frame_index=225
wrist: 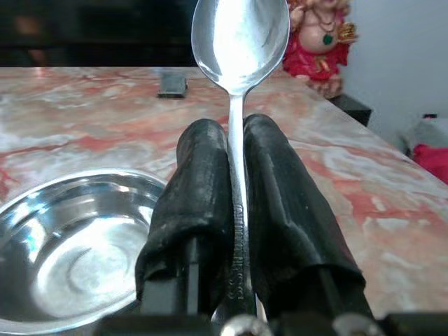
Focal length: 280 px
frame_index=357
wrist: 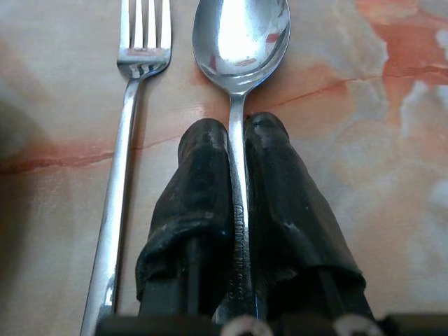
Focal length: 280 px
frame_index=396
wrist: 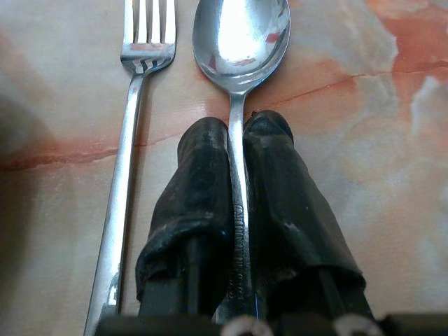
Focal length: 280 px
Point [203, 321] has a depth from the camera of 3.2in.
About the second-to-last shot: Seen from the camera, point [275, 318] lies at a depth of 3.7in.
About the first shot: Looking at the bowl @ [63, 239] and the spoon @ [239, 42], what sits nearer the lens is the spoon.
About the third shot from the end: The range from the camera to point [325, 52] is 43.0in.
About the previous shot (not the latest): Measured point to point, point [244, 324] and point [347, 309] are 1.2in apart.
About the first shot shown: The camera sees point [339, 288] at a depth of 2.7in.
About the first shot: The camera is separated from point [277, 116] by 20.5in.
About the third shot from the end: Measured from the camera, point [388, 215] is 11.6in away.
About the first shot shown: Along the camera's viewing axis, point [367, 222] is 11.2in out.
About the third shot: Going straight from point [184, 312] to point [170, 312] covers 0.2in.
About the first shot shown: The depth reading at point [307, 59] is 43.3in.
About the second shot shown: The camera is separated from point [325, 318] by 3.0in.
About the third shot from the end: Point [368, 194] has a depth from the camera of 12.9in.
